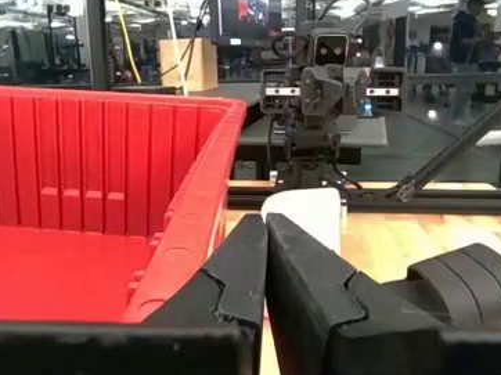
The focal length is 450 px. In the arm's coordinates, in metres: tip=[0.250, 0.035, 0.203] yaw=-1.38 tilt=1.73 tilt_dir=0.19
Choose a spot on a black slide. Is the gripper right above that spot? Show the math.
Black slide: at (469, 288)
Where the gripper would land: below the image
Error right in the image ≈ 0.200 m
Error up in the image ≈ 0.258 m
Image right, in the arm's axes = (cos(yaw), sin(yaw)) = (cos(-1.38), sin(-1.38)) = (0.190, -0.982)
Image up, in the arm's axes = (-sin(yaw), cos(yaw)) = (0.982, 0.190)
Move = error right × image right + error up × image up = 0.200 × (0.190, -0.982) + 0.258 × (0.982, 0.190) = (0.291, -0.147) m
Goal = tip + move = (0.250, 0.035) + (0.291, -0.147) = (0.541, -0.112) m
Distance to move = √(0.291² + (-0.147)²) = 0.326 m
Lined up (within 0.02 m)? 0.326 ≥ 0.02, so no
